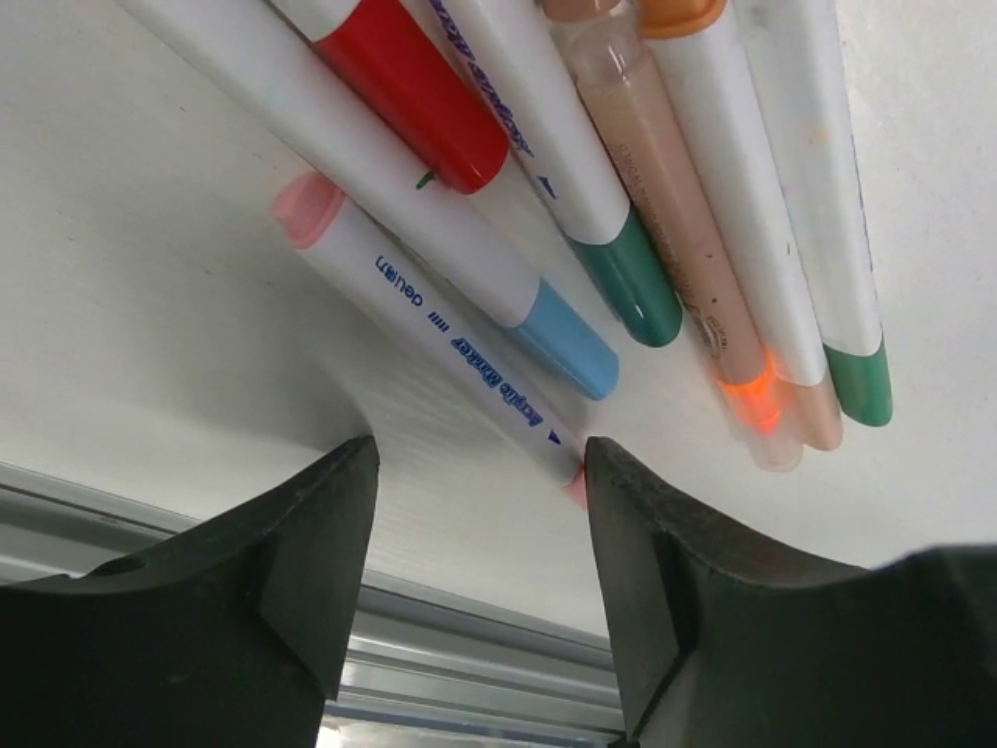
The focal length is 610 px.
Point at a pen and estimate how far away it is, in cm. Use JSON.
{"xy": [237, 42], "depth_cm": 8.0}
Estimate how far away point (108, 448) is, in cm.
13.7
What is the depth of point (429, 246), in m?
0.105
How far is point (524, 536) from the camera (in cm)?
18.5
